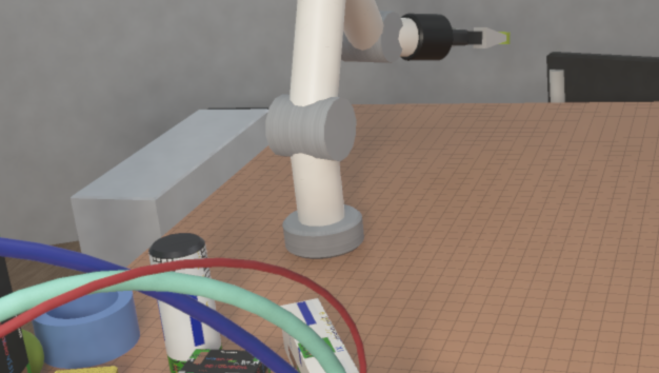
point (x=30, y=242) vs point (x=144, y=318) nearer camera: Point (x=30, y=242)
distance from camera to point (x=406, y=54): 1.6 m
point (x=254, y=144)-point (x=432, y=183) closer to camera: Point (x=432, y=183)
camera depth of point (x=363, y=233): 1.3 m
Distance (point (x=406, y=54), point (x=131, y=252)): 0.7 m
